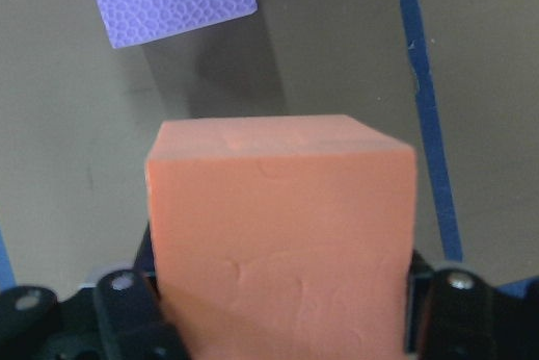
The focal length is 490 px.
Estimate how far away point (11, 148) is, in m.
0.253
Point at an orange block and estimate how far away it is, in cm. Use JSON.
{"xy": [281, 216], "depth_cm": 11.3}
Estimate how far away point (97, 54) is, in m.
0.247
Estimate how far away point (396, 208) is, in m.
0.114
